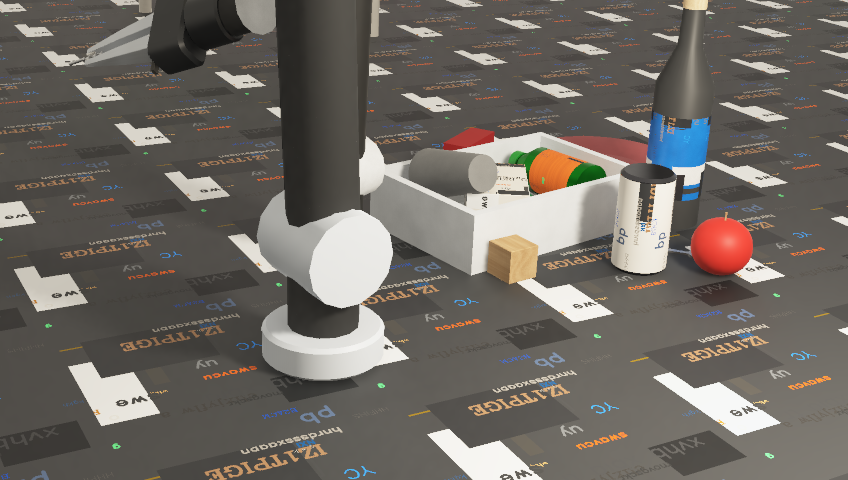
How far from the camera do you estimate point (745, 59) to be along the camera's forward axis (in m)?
2.51

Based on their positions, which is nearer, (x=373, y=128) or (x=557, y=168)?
(x=557, y=168)

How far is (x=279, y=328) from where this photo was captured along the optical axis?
1.19 m

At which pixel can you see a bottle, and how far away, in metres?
(555,169), 1.556 metres

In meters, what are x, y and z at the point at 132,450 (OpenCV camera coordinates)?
(-0.251, 0.181, 1.035)

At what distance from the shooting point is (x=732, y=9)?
3.01 metres

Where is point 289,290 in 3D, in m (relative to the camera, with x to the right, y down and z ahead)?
(-0.131, 0.049, 1.173)

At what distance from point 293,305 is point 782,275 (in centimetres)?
62.6

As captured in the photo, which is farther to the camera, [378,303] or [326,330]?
[378,303]

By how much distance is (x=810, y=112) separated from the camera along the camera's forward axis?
7.023 ft

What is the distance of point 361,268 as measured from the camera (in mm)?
1141

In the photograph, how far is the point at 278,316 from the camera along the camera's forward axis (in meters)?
1.21

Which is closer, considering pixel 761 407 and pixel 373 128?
pixel 761 407

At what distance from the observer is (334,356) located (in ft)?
3.77

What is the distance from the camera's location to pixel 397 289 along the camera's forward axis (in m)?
1.37

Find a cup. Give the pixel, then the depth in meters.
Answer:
(453, 172), 1.464 meters

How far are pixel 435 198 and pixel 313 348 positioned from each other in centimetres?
34.5

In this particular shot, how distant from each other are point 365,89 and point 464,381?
1.205 ft

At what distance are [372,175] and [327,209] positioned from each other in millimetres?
276
